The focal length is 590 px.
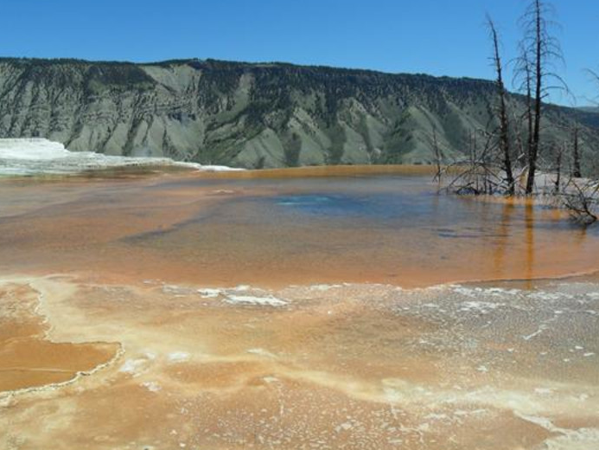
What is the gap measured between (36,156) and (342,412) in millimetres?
52737

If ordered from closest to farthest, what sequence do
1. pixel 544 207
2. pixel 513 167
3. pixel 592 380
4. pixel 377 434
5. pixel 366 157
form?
pixel 377 434 < pixel 592 380 < pixel 544 207 < pixel 513 167 < pixel 366 157

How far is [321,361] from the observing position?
5276 mm

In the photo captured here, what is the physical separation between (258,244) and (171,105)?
7238 centimetres

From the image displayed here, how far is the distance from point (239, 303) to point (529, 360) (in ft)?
11.1

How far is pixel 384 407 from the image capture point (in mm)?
4393

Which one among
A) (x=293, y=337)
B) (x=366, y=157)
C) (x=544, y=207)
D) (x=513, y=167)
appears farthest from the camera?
(x=366, y=157)

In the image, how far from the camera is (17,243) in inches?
464

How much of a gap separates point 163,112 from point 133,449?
7795 cm

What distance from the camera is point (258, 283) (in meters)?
8.12

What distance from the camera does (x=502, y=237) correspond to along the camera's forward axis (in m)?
12.0

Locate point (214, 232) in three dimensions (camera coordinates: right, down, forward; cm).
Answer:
(-188, 16, 1310)

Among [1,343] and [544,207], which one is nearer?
[1,343]

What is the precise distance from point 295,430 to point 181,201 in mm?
17446

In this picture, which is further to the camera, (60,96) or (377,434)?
(60,96)

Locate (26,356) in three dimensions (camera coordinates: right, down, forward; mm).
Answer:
(-2551, 1223, 5540)

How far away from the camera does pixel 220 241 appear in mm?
11891

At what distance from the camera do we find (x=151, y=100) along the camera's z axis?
79130 millimetres

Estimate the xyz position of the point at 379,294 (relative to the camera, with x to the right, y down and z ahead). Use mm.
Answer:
(1011, 874, 7413)

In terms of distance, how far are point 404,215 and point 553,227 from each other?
3963 mm

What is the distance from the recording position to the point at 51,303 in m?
7.25

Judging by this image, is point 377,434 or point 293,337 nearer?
point 377,434

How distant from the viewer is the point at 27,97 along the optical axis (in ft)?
257
